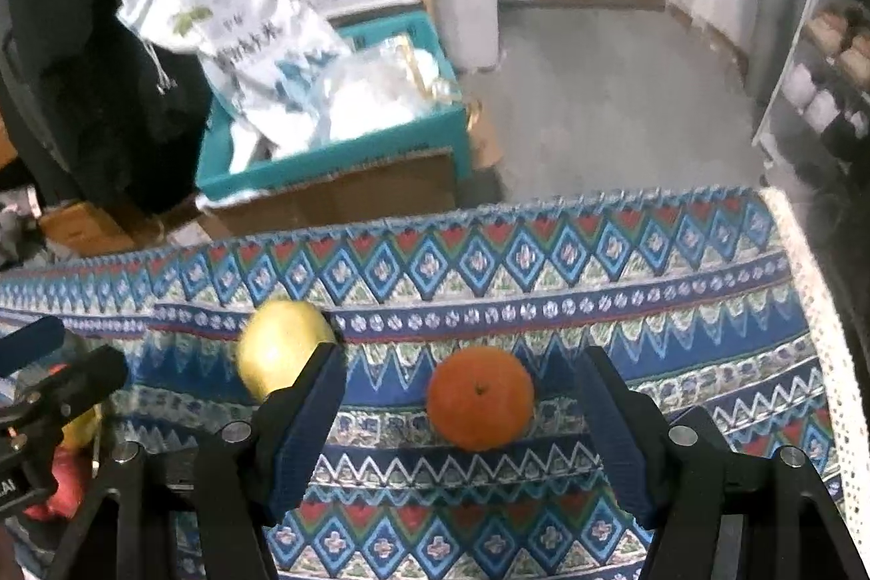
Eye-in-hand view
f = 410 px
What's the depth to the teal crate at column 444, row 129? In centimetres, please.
approximately 46.6 cm

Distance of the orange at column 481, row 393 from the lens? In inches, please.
approximately 8.8 in

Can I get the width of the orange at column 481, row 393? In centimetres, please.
approximately 6.4 cm

